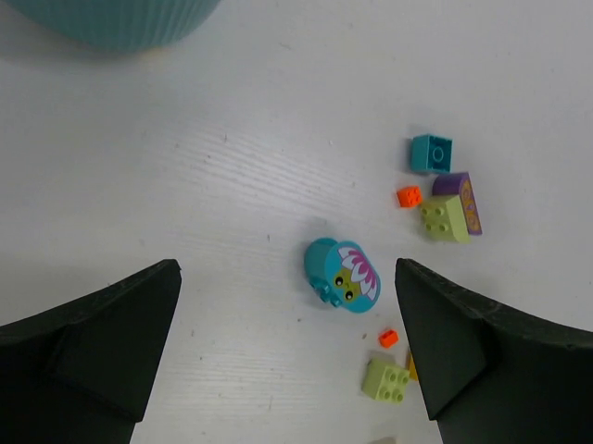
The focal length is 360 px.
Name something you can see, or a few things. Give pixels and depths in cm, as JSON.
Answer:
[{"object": "white table", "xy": [232, 139], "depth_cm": 26.2}, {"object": "ribbed teal plastic bowl", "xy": [120, 23], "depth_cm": 17.4}, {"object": "pink flower", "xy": [345, 276], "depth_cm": 27.6}]

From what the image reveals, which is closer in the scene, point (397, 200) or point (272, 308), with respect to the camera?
point (272, 308)

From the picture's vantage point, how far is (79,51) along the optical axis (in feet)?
0.71

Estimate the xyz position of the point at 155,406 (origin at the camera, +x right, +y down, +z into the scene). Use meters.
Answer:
(-0.099, 0.124, 0.248)

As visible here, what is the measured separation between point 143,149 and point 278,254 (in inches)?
4.81

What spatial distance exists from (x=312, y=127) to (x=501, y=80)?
0.25m

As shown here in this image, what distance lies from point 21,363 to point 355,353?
0.954 ft

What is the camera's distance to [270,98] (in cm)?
27.3

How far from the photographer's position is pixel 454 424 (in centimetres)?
9.4

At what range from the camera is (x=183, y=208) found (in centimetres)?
24.9

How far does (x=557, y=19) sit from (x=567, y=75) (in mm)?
67

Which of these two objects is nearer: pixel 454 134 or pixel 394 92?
pixel 394 92

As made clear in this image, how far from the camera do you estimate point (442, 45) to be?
0.35 metres

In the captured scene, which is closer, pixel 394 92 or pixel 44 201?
pixel 44 201

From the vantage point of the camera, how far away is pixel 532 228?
1.435 ft

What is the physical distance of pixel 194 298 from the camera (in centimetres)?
25.6

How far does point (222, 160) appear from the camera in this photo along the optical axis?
0.26m

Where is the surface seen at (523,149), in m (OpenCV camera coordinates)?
(0.262, -0.091, 0.420)
